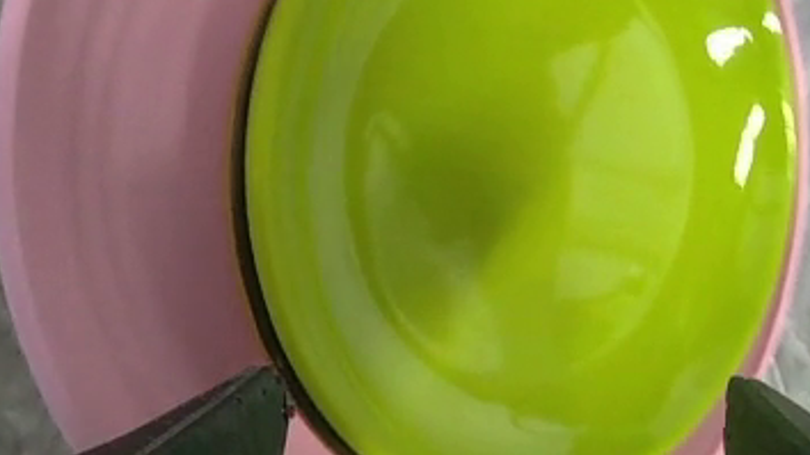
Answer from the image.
Prompt: I need to know whether the plate at (x=520, y=195) is less than 2 in from the hand's fingertips. Answer in JSON.
Response: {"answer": false}

